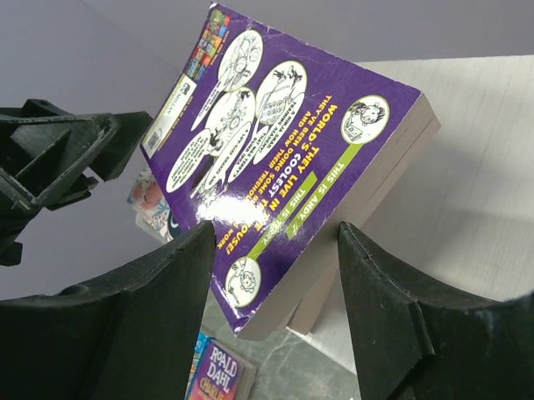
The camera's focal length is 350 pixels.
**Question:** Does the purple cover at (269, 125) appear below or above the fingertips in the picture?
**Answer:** above

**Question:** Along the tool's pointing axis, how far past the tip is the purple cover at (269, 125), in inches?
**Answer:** 2.4 inches

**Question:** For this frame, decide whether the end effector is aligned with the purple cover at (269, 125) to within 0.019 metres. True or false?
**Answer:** true

